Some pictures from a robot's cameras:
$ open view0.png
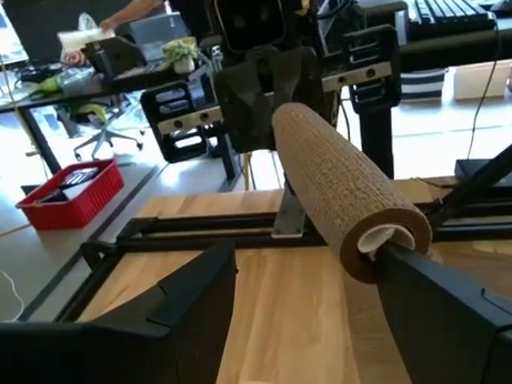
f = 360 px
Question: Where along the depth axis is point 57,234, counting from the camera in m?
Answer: 2.2

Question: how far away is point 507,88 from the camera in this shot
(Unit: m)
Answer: 2.6

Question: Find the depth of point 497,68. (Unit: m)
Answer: 2.5

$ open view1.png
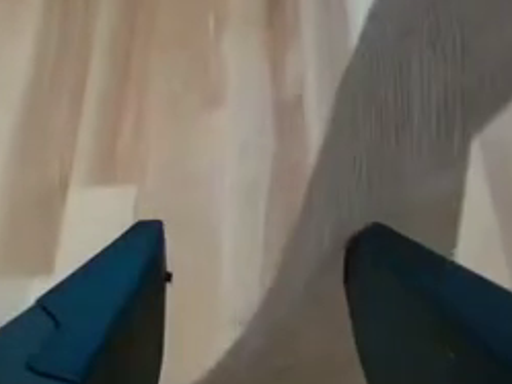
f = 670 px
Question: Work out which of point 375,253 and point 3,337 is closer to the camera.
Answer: point 3,337

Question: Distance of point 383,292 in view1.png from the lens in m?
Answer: 0.1

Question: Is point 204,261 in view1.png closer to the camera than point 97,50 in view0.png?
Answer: yes

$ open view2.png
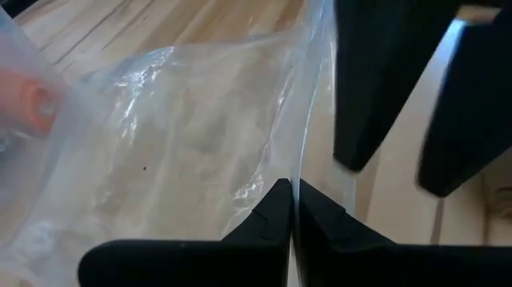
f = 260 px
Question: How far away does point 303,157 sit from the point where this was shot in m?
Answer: 0.2

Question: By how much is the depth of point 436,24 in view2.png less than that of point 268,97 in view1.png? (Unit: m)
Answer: 0.3

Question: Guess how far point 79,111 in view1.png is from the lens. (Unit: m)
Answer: 0.4

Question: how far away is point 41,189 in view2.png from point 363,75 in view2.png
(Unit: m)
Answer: 0.3

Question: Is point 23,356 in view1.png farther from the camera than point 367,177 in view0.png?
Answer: no

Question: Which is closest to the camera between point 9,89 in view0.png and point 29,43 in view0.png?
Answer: point 9,89 in view0.png

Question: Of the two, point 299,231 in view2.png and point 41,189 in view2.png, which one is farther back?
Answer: point 41,189 in view2.png

